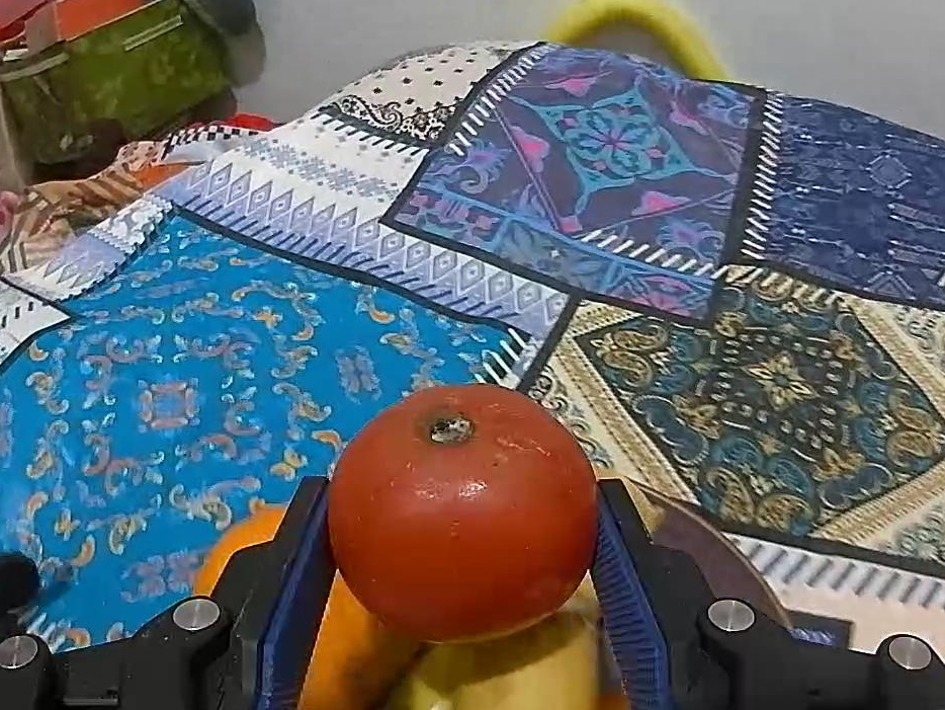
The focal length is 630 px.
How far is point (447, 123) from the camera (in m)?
0.412
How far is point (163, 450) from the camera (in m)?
0.254
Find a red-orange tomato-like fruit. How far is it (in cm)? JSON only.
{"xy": [461, 503], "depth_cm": 9.5}
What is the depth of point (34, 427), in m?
0.251
